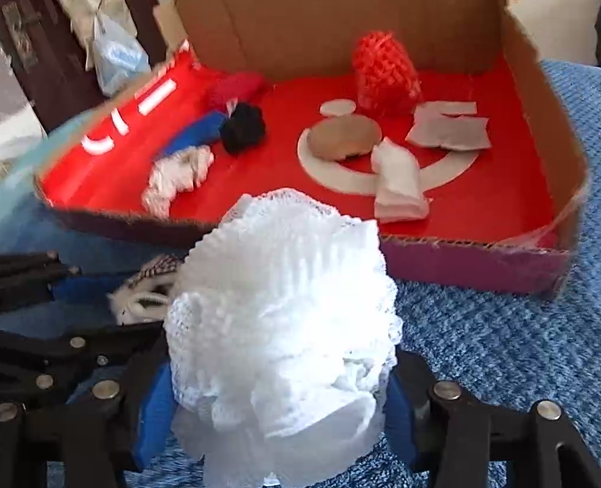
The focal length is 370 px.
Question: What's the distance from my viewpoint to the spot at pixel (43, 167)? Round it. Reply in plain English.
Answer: Close to 25 centimeters.

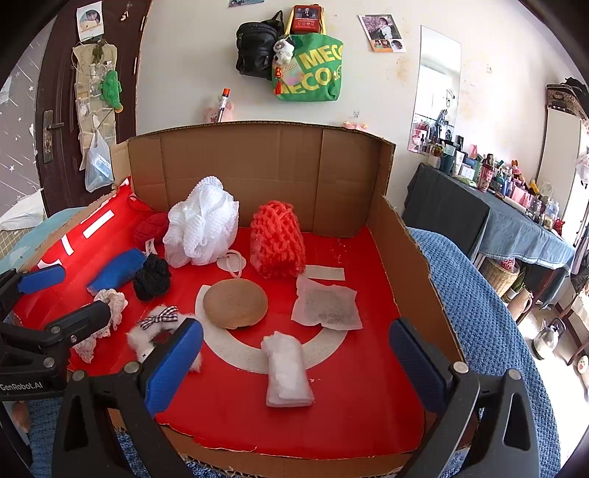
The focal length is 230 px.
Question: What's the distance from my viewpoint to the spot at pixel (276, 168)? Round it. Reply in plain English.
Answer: Close to 25 centimeters.

